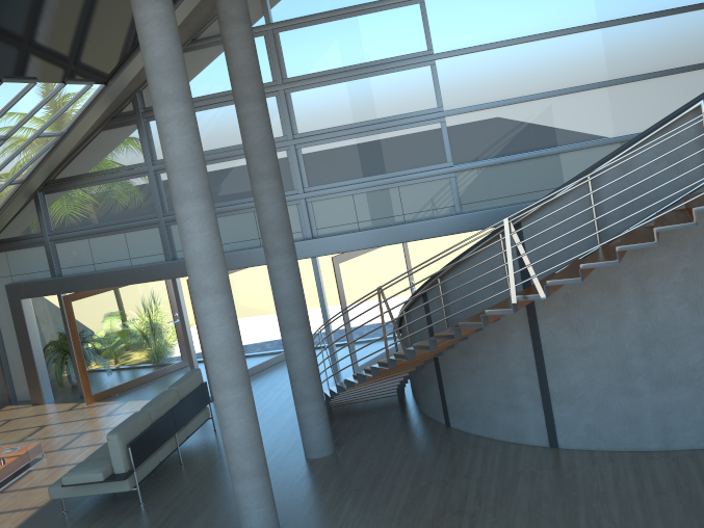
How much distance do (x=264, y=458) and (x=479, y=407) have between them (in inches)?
116

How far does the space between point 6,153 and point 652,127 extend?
9.37 m

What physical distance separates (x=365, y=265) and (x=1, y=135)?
19.4ft

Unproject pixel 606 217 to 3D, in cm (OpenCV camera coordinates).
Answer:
(259, -47, 931)

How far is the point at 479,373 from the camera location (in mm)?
10775

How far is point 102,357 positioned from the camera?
1663cm

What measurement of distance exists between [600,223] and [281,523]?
451 centimetres

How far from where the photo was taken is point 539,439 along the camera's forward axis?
1033 cm

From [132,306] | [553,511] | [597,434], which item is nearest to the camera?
[553,511]

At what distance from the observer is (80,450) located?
13.7 meters

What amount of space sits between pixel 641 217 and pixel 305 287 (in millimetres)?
16467

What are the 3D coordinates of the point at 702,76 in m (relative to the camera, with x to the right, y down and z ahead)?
(5.42, -2.90, 14.07)

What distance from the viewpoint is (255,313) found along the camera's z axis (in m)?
16.4

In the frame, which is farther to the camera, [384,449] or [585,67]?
[585,67]

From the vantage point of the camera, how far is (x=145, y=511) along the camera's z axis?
10.7 m

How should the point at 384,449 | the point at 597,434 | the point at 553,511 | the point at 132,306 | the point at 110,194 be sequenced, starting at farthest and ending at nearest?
the point at 132,306 > the point at 110,194 > the point at 384,449 > the point at 597,434 > the point at 553,511

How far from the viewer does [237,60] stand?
10.7m

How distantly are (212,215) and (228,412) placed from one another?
1.90 meters

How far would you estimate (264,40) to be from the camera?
14676 mm

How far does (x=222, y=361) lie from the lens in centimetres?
889

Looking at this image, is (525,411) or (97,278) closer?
(525,411)

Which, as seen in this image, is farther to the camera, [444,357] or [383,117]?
[383,117]

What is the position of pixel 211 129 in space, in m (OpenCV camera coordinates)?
(-2.31, -2.22, 15.18)
